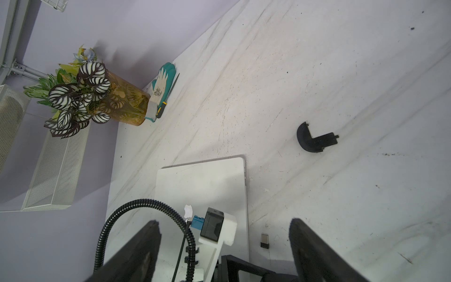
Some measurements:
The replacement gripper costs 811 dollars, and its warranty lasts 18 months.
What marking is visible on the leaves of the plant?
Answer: The dark leaves are marked with pale stripes.
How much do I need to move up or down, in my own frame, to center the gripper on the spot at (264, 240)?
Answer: About 18.8 cm down.
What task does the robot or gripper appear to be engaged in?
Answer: Possibly handling small parts on a tabletop
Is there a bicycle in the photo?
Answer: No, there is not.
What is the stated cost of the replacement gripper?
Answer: 811 dollars
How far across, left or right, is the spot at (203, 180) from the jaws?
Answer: For the spot at (203, 180): 4.9 cm to the left.
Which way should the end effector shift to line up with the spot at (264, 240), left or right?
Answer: My answer: right.
